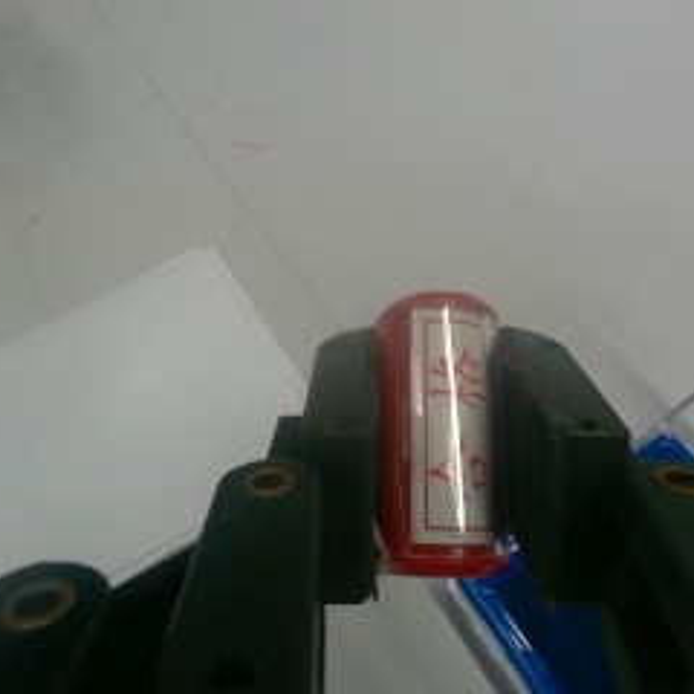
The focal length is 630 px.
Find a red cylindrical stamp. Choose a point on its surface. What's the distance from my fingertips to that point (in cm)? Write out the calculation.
Where the fingertips would meet: pixel (430, 383), depth ≈ 11.2 cm
Red cylindrical stamp: pixel (438, 524), depth ≈ 8.4 cm
Ahead = object depth − fingertip depth = 8.4 − 11.2 = -2.8 cm
Right of the fingertips ≈ -0.1 cm
Down from the fingertips ≈ 1.7 cm
Total distance = √(ahead² + right² + down²) = √((-2.8)² + (-0.1)² + 1.7²) = 3.3 cm
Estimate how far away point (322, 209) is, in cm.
26.9
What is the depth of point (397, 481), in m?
0.09
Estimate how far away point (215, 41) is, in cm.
32.9
